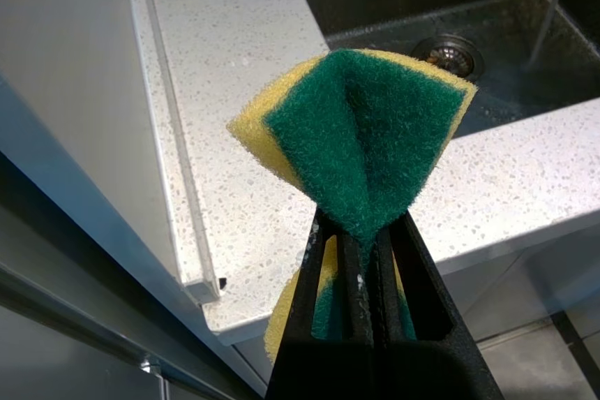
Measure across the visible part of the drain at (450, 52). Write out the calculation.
Real size ≈ 11.1 cm
Opposite edges: (422, 40), (483, 66)
Size in pixels = √((483 - 422)² + (66 - 40)²) = 66 px
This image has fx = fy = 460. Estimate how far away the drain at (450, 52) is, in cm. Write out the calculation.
Depth = focal length × real size / size in pixels = 460 × 11.1 / 66 = 77.4 cm
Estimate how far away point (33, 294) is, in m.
0.20
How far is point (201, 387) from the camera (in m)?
0.45
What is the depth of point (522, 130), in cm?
39.1
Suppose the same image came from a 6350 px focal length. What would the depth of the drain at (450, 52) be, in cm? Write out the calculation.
Depth = focal length × real size / size in pixels = 6350 × 11.1 / 66 = 1068.0 cm
